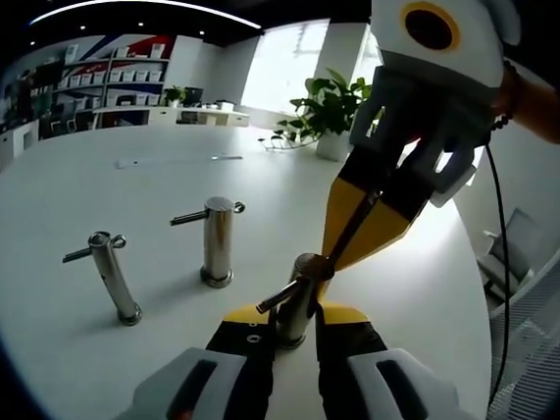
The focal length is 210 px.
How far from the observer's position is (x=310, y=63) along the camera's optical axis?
2808 millimetres

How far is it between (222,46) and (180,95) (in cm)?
327.5

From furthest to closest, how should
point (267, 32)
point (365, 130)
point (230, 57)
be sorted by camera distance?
point (230, 57) > point (267, 32) > point (365, 130)

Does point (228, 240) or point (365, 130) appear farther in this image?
point (228, 240)

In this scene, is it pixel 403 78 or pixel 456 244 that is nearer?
pixel 403 78

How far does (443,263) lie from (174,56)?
19.522 ft

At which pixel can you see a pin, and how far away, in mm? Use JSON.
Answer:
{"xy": [298, 290], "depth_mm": 92}

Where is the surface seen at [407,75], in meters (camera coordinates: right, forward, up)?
(0.075, 0.087, 0.082)

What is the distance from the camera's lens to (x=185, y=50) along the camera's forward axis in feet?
12.26

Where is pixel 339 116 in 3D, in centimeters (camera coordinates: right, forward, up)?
(20.8, 66.0, 33.2)

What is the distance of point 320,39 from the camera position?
257.0 centimetres

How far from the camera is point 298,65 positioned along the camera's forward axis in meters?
2.98

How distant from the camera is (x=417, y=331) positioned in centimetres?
13.1

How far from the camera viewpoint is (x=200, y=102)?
331.6 centimetres

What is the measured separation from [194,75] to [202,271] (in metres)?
5.93

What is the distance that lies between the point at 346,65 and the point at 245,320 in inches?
122.08

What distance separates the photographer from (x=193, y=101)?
3143 millimetres

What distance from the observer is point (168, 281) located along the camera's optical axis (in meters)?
0.14
